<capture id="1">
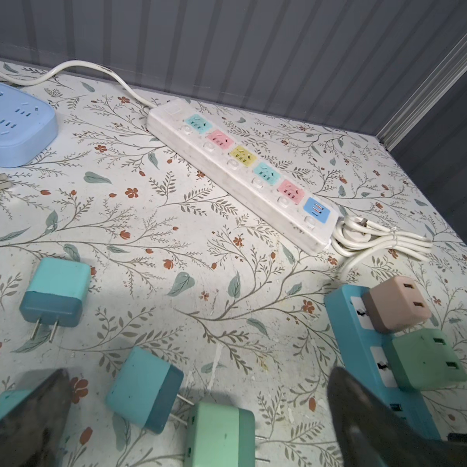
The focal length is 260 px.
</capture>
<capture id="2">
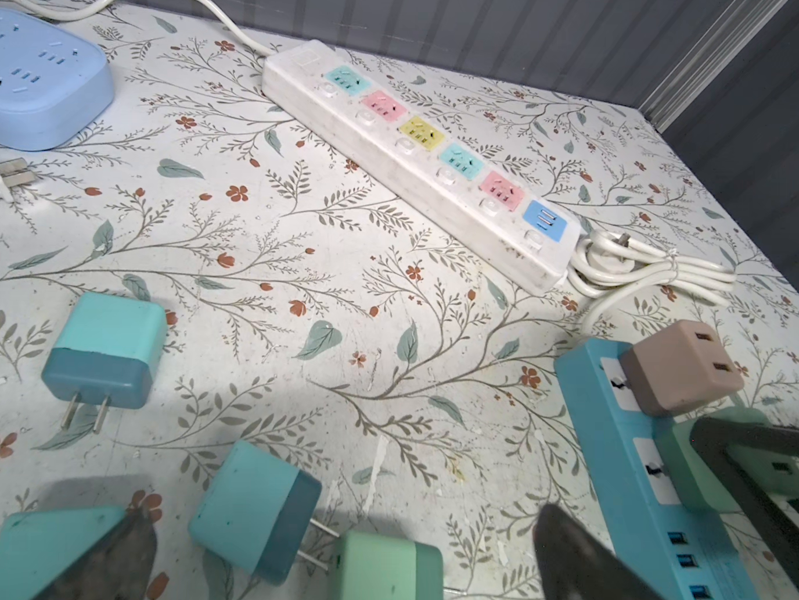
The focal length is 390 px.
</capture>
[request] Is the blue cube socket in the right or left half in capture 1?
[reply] left
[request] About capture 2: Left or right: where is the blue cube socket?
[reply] left
